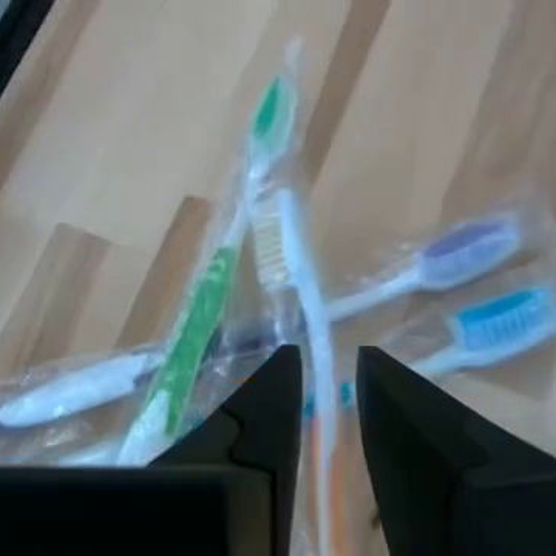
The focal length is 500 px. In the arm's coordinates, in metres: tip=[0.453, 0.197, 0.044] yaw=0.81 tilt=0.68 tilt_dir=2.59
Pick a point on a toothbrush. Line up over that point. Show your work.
Toothbrush: pixel (482, 241)
Spot straight below the gripper: (341, 384)
Gap right in the picture: about 0.043 m
Gap up in the picture: about 0.040 m
Picture right, in the arm's axes = (cos(yaw), sin(yaw)) = (cos(0.81), sin(0.81)) = (0.689, 0.724)
Picture up, in the arm's axes = (-sin(yaw), cos(yaw)) = (-0.724, 0.689)
Move = gap right * picture right + gap up * picture up = 0.043 * (0.689, 0.724) + 0.040 * (-0.724, 0.689) = (0.001, 0.059) m
New position = tip + move = (0.453, 0.197) + (0.001, 0.059) = (0.454, 0.256) m
Distance to move = sqrt(0.001^2 + 0.059^2) = 0.059 m
Already lined up (within 0.02 m)? 0.059 >= 0.02, so no
